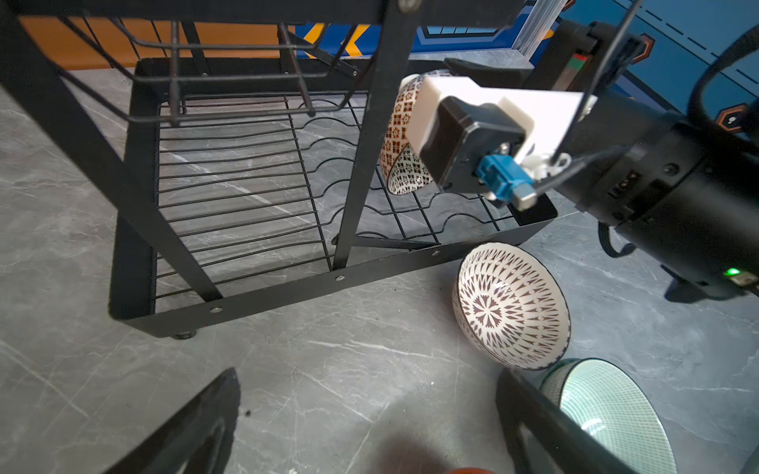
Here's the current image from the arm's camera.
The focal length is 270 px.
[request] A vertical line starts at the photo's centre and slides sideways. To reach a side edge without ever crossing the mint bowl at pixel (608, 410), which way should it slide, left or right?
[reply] left
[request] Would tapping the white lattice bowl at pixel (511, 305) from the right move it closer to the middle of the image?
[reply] yes
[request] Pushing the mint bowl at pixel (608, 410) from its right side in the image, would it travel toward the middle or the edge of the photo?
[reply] the middle
